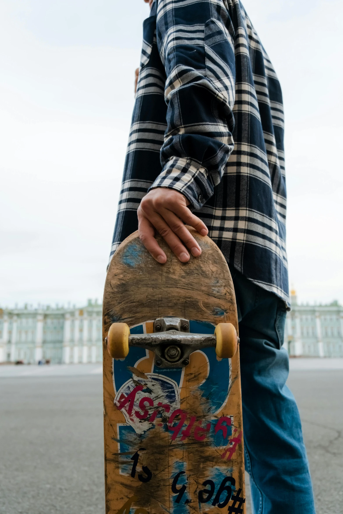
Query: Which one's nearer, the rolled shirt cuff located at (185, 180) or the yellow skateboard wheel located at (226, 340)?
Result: The yellow skateboard wheel
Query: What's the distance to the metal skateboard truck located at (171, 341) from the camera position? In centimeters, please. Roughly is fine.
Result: Around 76 centimeters
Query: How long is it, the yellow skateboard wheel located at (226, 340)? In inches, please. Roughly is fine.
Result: Around 2 inches
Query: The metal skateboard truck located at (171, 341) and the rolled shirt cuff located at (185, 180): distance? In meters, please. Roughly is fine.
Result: Around 0.27 meters
